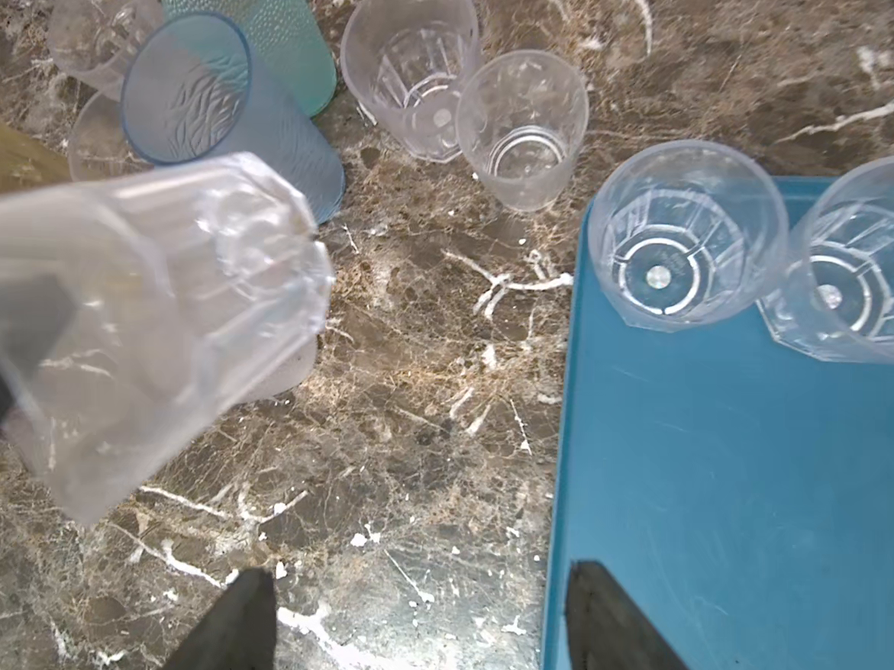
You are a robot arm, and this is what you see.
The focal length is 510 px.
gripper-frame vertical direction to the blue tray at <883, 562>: down
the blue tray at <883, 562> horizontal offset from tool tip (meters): right: 0.243
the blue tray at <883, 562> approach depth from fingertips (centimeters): 12.4
